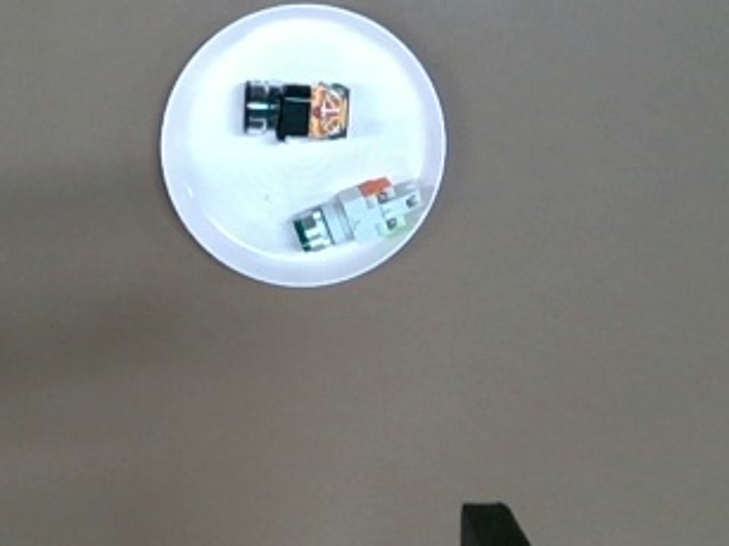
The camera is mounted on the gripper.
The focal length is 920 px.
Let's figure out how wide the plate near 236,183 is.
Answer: Something like 18.7 cm.
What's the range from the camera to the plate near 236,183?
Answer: 61.8 cm or so.
